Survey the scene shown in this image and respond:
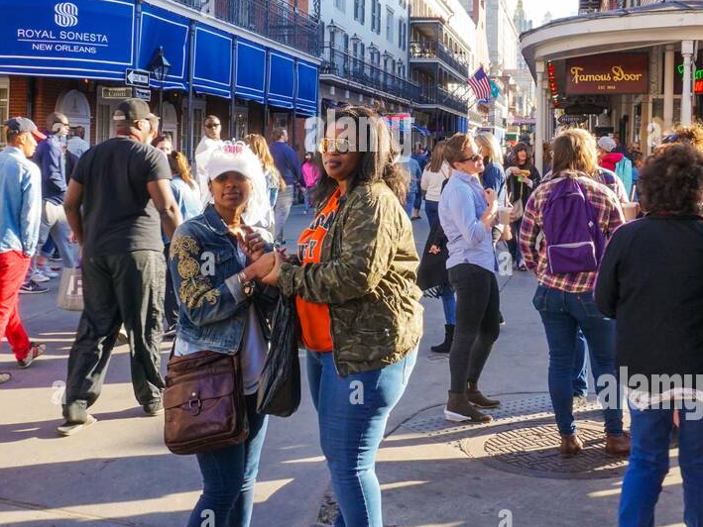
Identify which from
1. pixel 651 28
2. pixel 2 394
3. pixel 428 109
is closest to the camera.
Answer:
pixel 2 394

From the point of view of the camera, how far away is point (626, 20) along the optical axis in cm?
1251

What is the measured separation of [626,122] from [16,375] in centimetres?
1707

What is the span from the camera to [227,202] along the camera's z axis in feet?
9.64

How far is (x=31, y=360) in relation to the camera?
6563mm

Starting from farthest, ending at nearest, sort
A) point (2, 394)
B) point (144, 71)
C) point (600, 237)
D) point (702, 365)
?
point (144, 71) → point (2, 394) → point (600, 237) → point (702, 365)

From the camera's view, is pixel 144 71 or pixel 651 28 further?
pixel 144 71

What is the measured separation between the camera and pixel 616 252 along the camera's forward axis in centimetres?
329

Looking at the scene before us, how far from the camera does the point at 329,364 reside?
9.79 feet

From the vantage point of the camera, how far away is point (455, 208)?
5297 mm

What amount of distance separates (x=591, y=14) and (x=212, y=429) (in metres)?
12.1

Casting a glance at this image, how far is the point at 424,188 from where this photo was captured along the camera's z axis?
1028 cm

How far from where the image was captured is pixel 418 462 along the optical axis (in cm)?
470

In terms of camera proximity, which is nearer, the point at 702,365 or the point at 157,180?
the point at 702,365

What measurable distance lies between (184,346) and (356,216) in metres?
0.78

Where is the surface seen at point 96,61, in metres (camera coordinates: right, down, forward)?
(-5.33, -4.22, 16.45)

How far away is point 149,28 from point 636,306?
54.7 feet

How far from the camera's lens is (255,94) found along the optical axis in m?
24.6

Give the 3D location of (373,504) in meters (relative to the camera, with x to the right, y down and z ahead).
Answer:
(0.08, 0.87, 3.03)

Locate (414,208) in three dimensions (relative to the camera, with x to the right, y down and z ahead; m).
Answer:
(1.64, -1.44, 20.68)

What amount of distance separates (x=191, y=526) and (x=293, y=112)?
1085 inches

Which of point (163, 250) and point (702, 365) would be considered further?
point (163, 250)

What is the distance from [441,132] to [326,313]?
62.1 m
